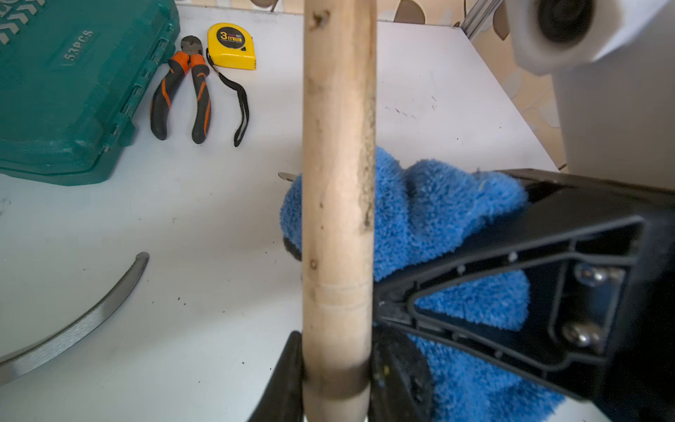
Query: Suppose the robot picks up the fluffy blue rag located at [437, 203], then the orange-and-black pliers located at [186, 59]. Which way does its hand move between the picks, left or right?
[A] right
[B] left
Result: [B] left
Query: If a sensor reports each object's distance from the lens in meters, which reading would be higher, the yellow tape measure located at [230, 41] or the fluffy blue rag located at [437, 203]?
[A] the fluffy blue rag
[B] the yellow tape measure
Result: [B] the yellow tape measure
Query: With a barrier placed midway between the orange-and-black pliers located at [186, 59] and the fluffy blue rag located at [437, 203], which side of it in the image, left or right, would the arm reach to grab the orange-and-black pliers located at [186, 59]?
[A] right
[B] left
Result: [B] left
